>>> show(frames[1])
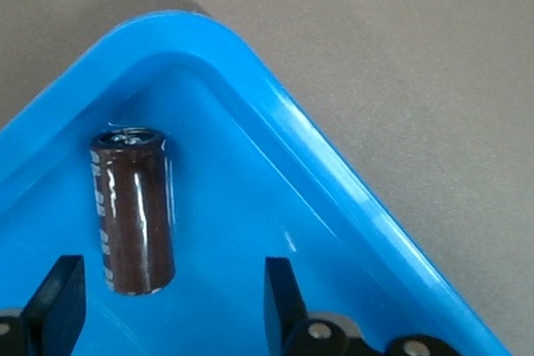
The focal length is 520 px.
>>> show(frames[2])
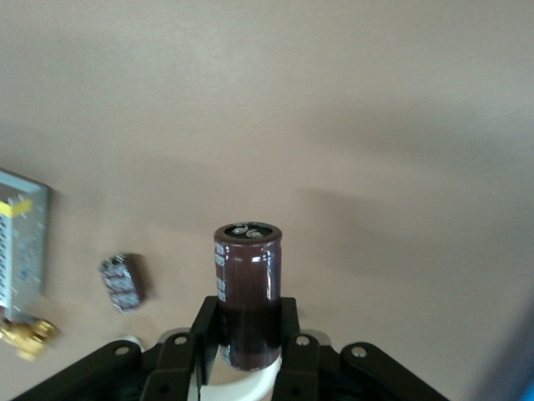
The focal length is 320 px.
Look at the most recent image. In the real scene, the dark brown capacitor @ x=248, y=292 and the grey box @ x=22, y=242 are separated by 0.258 m, point to point.
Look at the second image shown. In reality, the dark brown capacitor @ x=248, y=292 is 0.029 m wide.
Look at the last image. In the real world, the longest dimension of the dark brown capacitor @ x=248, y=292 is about 0.070 m.
